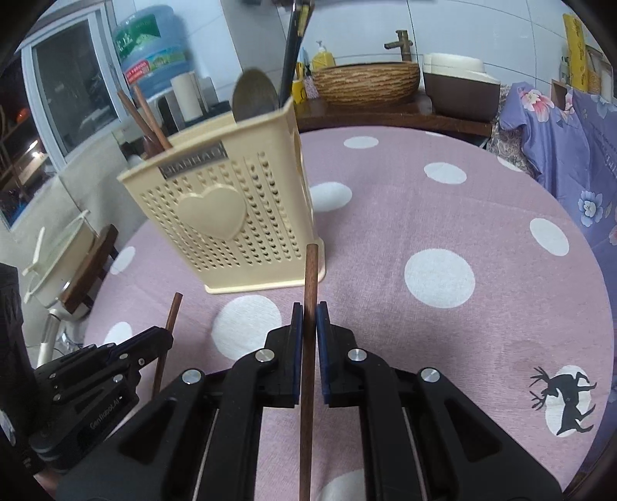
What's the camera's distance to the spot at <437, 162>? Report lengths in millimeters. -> 335 millimeters
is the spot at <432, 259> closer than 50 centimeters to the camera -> yes
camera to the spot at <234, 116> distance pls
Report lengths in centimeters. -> 16 centimeters
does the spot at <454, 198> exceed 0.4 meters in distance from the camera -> no
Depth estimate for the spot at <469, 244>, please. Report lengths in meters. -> 0.21 meters
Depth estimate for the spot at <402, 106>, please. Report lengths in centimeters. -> 61 centimeters
